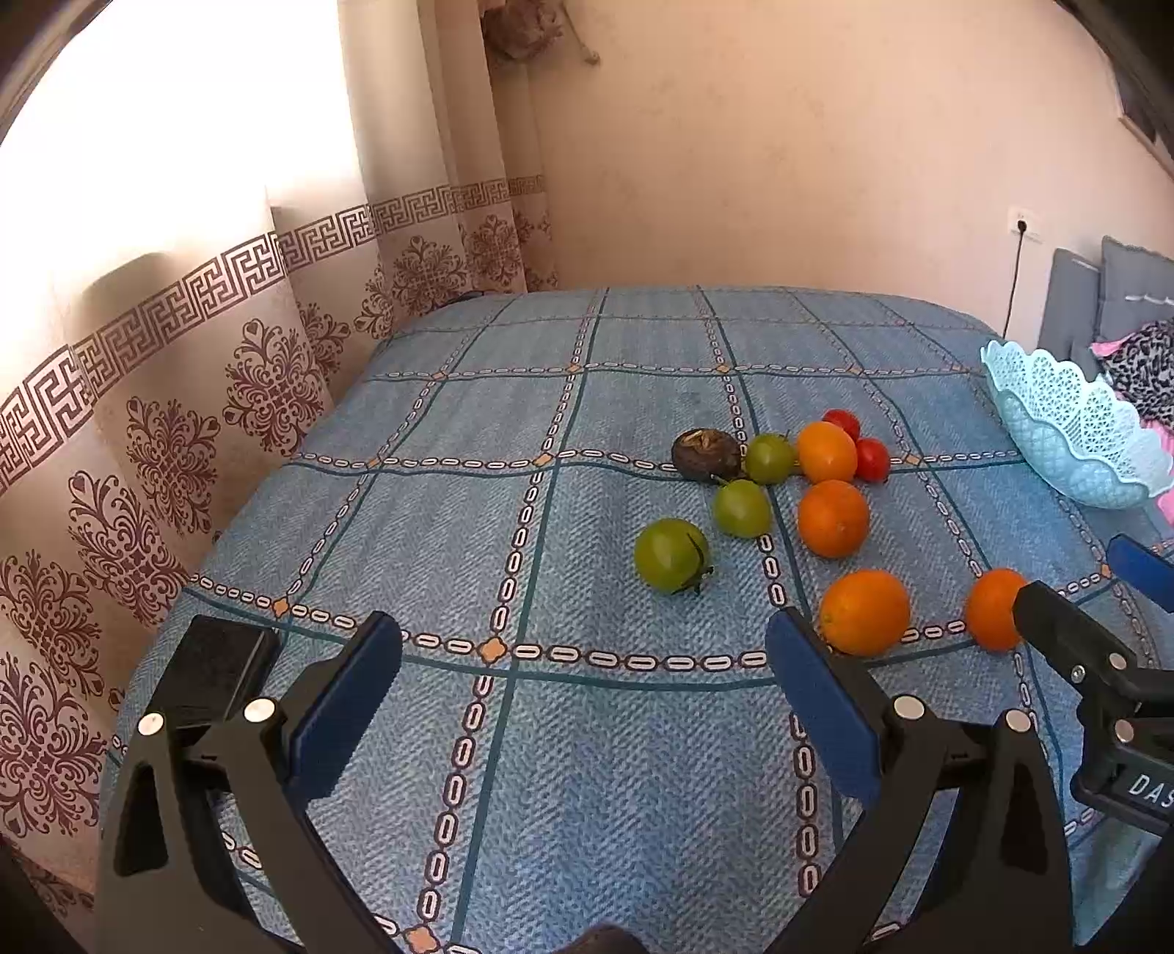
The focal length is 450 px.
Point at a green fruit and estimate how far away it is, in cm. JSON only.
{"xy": [670, 555], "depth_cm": 18.3}
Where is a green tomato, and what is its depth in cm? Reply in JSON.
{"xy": [768, 461], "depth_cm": 23.9}
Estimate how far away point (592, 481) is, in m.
0.26
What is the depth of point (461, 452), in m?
0.30
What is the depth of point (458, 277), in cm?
64.8
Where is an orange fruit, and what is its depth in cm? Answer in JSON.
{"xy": [833, 511], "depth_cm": 18.8}
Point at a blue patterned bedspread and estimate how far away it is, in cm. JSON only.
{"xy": [585, 746], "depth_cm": 14.6}
